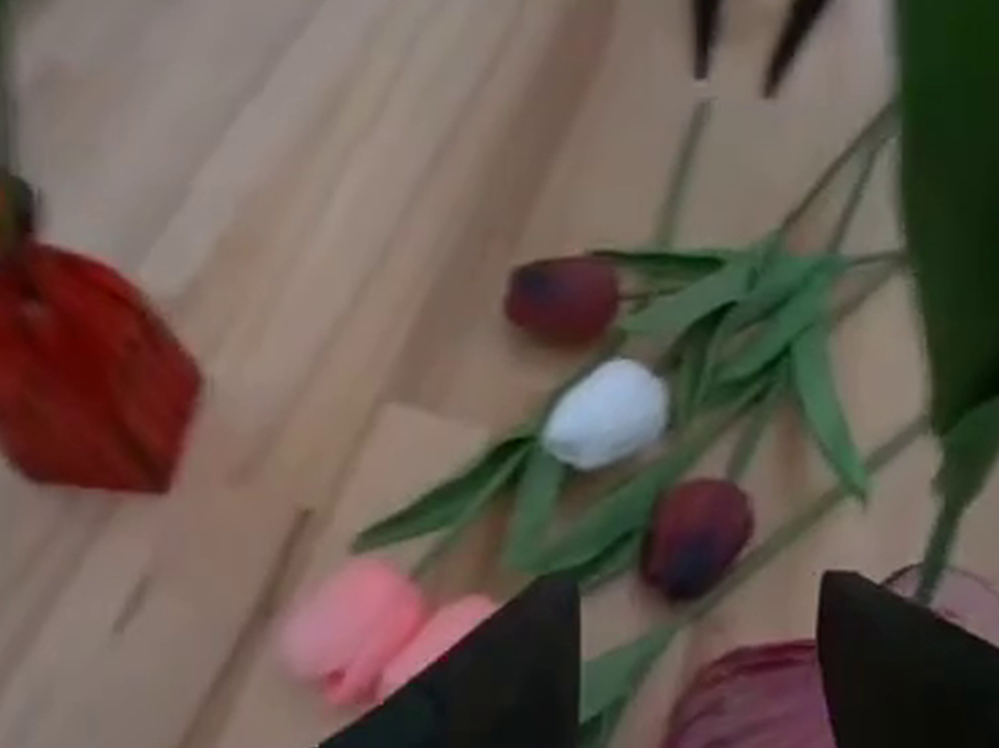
If you pan a magnifier downward starting at the photo's top edge, which of the pink tulip at (355,622) or the white flower at (606,425) does it pass over first?

the white flower

Which side of the photo, top or bottom, should a crop start from so that the white flower at (606,425) disappears before the pink tulip at (355,622)?

top

Reading the image from its left edge, does the pink tulip at (355,622) come later than the vase at (76,374)?

yes

If the photo is rotated 180 degrees, on which side of the vase at (76,374) does the white flower at (606,425) appear, right or left?

left

As a shutter curtain closes across the frame starting from the left, which is hidden last, the pink tulip at (355,622) or the white flower at (606,425)?

the white flower

